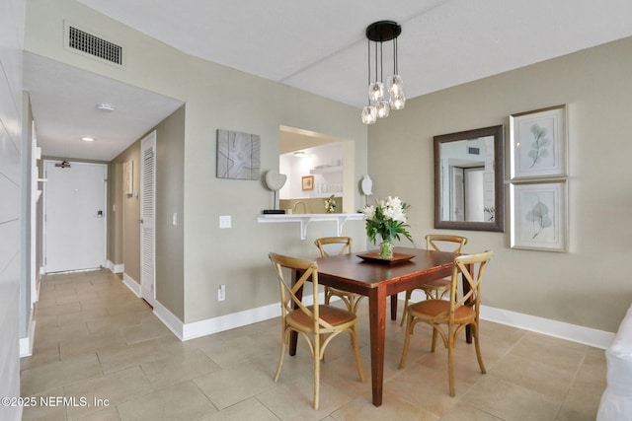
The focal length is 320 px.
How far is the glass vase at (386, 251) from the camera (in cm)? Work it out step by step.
Endpoints: (386, 239), (386, 259)
Actual size ≈ 16.4 cm
Size in pixels = 259 − 239 = 20 px
Depth = focal length × actual size ÷ size in pixels = 320 × 16.4 ÷ 20 = 262.4 cm
